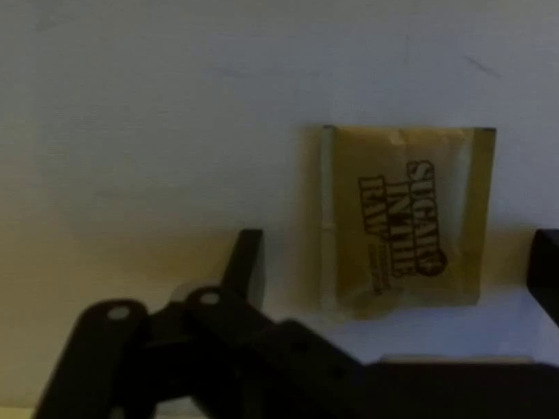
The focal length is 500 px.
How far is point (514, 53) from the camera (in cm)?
14.3
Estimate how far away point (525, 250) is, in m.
0.158
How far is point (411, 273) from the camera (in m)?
0.155
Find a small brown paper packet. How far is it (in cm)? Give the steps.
Position in the image: (405, 176)
Endpoints: (407, 306), (408, 127)
Size in the image = √((408 - 407)² + (306 - 127)²) = 179 px
Physical size ≈ 5.6 cm
Distance from the camera = focal length × physical size / size in the image = 500 × 5.6 / 179 = 15.6 cm
